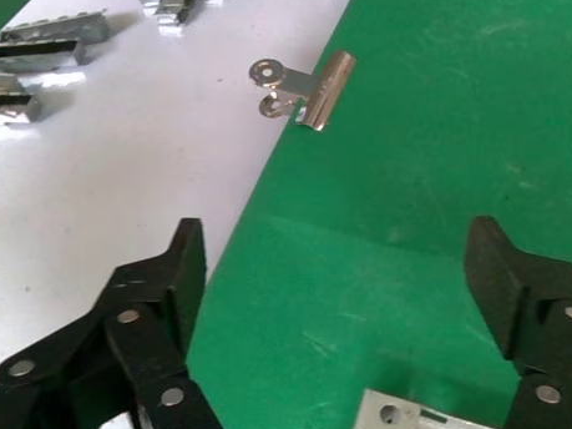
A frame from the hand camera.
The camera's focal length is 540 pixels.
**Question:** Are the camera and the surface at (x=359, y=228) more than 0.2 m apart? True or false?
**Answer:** true

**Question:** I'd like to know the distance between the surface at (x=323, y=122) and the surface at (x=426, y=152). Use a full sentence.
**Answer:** distance from the surface at (x=323, y=122) to the surface at (x=426, y=152) is roughly 0.067 m

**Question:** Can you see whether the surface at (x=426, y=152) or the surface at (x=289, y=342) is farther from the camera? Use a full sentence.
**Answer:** Depth comparison of the surface at (x=426, y=152) and the surface at (x=289, y=342): the farther is the surface at (x=426, y=152).

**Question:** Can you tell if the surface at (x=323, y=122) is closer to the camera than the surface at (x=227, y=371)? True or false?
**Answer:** false

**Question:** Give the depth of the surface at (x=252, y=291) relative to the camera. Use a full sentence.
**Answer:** The surface at (x=252, y=291) lies at roughly 0.280 m from the camera.

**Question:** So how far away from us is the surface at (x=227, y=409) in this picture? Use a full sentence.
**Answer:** The estimated depth of the surface at (x=227, y=409) from the camera is 0.247 m.

